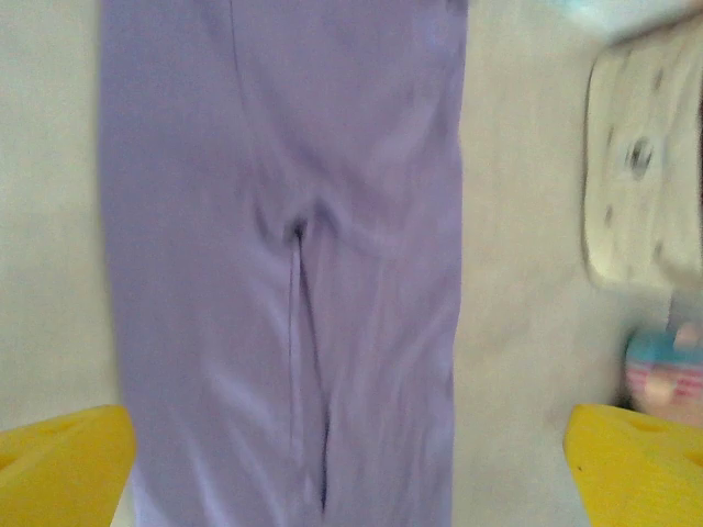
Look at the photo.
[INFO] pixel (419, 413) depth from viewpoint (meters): 0.350
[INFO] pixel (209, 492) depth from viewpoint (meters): 0.262
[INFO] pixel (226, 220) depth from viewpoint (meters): 0.256
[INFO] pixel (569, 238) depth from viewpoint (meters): 0.444
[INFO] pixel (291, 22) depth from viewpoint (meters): 0.267
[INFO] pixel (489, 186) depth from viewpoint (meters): 0.373
